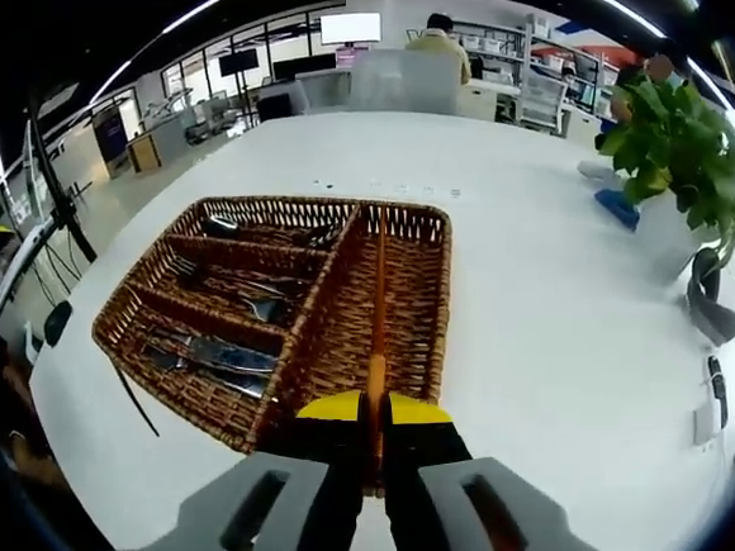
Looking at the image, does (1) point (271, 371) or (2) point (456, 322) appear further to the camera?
(2) point (456, 322)

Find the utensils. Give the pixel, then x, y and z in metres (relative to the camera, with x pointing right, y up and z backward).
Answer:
(224, 354), at (-0.126, -0.070, -0.206)

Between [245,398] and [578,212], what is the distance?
1.790 feet

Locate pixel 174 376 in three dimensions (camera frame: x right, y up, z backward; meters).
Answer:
(-0.183, -0.096, -0.191)

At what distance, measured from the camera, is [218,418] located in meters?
0.167

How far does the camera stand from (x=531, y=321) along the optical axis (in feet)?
0.751

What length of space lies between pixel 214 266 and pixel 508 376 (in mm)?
332

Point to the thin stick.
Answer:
(379, 297)

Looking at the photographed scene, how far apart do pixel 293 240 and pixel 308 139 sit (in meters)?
0.433

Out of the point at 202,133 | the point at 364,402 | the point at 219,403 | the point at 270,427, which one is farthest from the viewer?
the point at 202,133

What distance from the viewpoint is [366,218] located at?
0.291m

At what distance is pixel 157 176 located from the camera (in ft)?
10.087

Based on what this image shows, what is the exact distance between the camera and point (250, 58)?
8.786 ft

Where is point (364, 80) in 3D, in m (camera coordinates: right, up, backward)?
(-0.016, 0.815, -0.903)

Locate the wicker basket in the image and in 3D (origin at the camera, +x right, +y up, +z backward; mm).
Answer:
(426,308), at (53, -30, -236)

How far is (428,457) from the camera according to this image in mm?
64

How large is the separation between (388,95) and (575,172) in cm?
78.1

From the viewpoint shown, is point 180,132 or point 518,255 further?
point 180,132

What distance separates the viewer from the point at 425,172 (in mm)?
438

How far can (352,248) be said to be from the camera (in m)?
0.265
